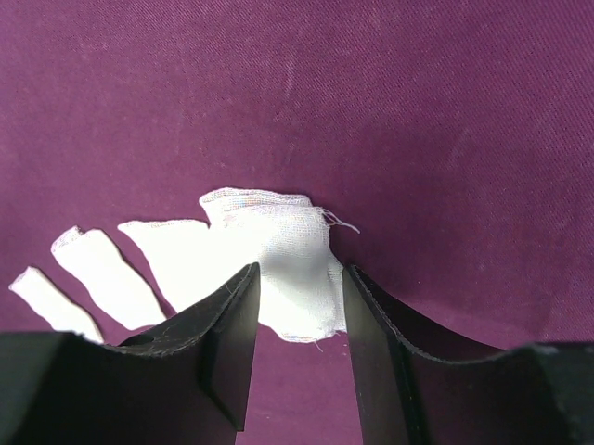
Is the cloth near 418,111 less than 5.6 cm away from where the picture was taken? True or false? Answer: false
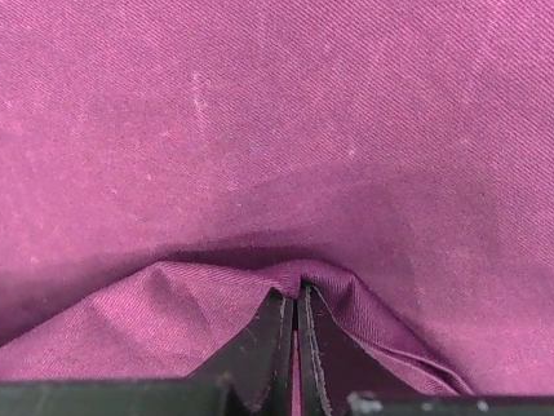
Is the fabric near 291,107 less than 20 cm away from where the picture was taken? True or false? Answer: true
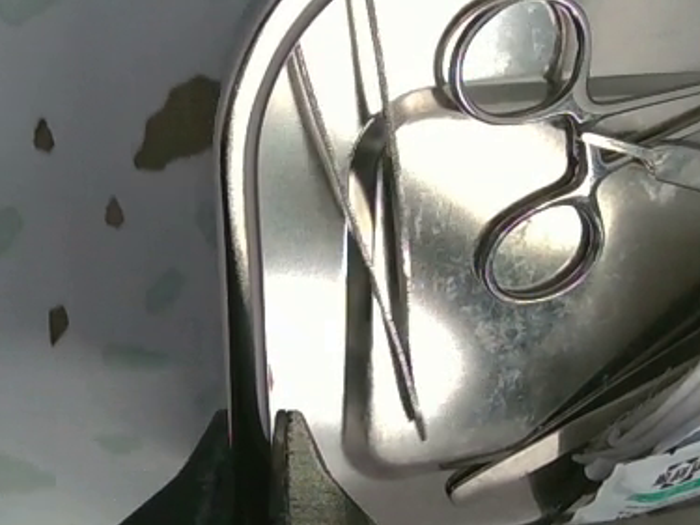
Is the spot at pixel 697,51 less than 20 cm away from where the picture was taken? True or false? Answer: true
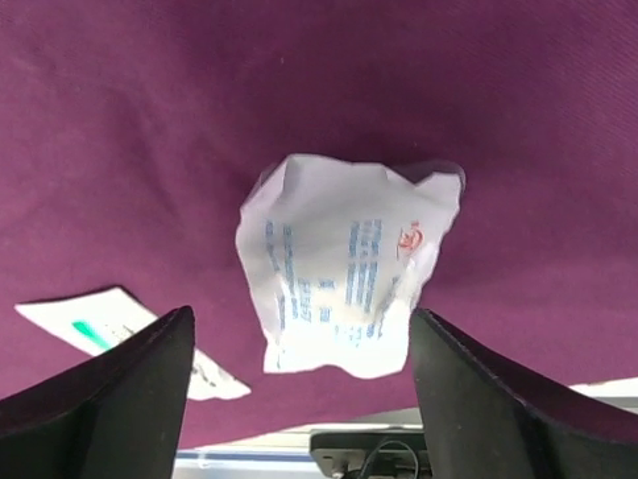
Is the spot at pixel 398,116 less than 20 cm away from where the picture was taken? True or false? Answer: true
